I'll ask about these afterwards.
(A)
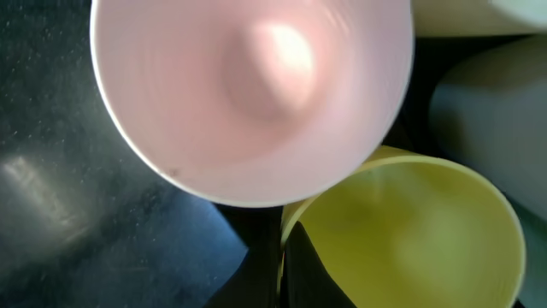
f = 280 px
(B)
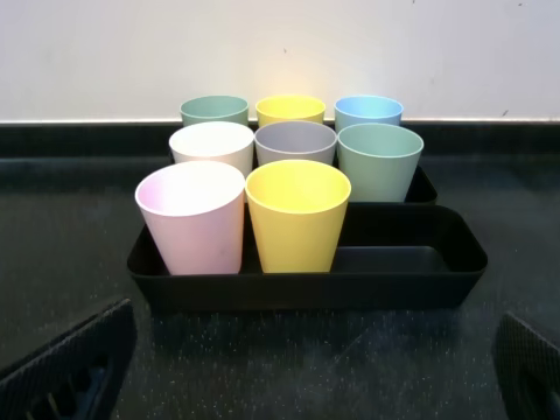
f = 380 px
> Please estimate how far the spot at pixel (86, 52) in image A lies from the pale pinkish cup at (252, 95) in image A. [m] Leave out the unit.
0.097
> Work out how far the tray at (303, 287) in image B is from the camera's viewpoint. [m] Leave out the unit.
0.267
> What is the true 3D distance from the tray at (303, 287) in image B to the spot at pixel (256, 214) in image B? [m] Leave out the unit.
0.063
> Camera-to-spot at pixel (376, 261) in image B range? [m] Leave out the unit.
0.325
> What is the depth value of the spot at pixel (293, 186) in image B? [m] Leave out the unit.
0.293
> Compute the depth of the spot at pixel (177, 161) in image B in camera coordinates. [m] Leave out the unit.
0.341
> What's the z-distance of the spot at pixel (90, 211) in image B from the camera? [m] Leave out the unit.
0.407
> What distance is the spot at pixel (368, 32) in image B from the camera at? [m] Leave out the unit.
0.420
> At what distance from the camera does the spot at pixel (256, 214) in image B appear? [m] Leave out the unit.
0.254
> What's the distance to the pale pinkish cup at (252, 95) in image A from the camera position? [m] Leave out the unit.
0.117
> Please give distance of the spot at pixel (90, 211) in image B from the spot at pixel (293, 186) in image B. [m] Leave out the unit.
0.241
